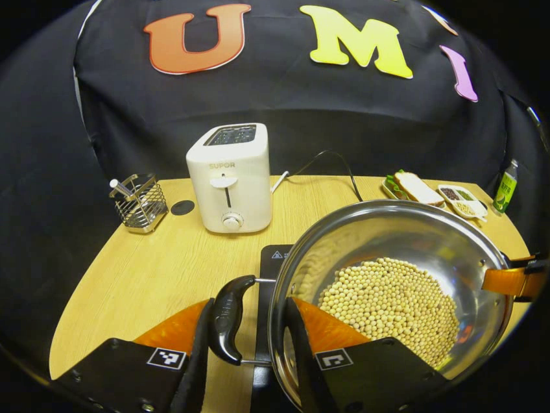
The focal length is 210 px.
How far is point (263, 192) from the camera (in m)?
0.29
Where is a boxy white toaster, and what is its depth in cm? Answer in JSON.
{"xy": [226, 157], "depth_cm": 24.6}
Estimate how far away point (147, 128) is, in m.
0.47
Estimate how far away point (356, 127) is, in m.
0.47
